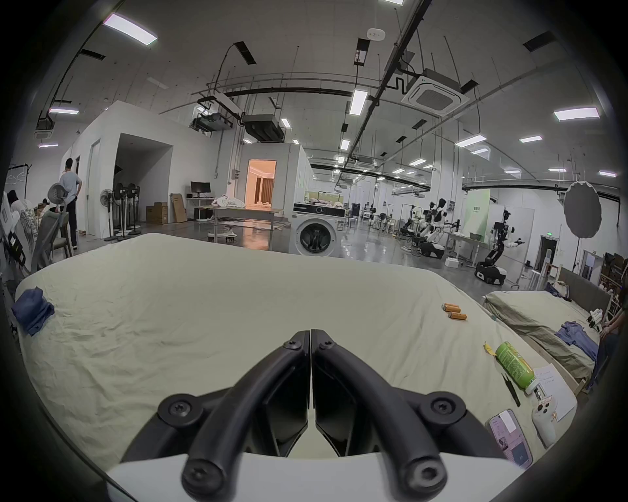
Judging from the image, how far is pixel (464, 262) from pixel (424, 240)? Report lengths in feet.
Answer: About 4.9 feet.
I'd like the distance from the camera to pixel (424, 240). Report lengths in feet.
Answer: Roughly 14.6 feet.
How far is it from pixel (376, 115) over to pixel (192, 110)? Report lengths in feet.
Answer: roughly 24.2 feet
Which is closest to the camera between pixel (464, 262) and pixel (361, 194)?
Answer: It looks like pixel (464, 262) is nearer.
